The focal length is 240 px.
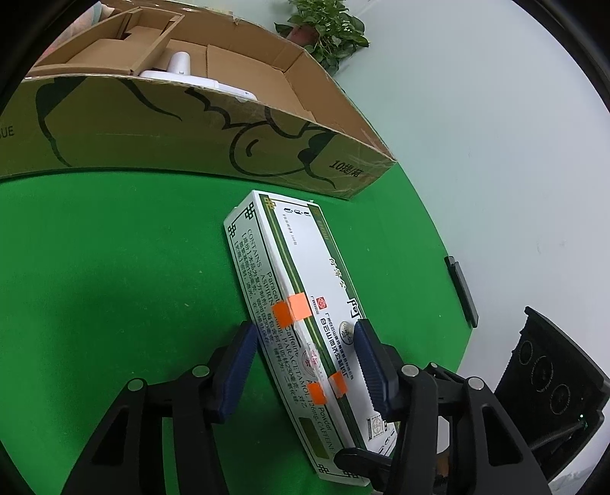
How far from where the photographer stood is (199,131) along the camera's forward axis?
0.110 meters

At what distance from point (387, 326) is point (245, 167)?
0.188 meters

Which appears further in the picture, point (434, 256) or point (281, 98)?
point (434, 256)

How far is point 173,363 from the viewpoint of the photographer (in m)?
0.091

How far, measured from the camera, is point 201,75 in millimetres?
191

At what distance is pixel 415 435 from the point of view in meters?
0.045

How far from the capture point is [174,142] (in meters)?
0.109

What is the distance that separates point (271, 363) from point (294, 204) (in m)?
0.090

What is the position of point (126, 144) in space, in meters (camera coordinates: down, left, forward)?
(-0.069, 0.102, 0.091)

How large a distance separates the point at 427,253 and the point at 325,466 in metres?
0.381

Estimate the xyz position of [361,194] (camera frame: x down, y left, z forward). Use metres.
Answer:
(-0.095, -0.075, 0.300)

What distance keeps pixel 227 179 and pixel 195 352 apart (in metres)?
0.123

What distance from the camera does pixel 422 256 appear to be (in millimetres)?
361

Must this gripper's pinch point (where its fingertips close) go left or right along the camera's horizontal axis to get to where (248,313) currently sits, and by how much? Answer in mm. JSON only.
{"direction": "left", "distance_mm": 33}

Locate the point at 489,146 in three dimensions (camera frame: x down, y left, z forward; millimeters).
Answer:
(-313, -486, 418)

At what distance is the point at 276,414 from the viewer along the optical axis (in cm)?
11.1

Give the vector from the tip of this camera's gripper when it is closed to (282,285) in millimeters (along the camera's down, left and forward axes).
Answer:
(-25, 10, -25)

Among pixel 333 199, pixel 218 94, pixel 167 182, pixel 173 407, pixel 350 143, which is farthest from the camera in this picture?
pixel 333 199

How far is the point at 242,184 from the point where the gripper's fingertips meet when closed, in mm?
114

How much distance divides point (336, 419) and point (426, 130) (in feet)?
2.408

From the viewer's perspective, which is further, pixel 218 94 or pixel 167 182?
pixel 167 182

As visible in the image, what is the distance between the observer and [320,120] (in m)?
0.289

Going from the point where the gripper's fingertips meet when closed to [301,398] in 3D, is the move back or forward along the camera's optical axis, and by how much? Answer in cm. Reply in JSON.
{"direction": "back", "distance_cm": 2.7}

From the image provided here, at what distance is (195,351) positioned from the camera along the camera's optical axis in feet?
0.329

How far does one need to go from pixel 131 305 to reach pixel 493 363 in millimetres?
724

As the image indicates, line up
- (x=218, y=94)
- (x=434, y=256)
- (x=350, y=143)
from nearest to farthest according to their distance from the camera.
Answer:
(x=218, y=94) < (x=350, y=143) < (x=434, y=256)

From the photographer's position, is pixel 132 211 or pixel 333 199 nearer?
pixel 132 211
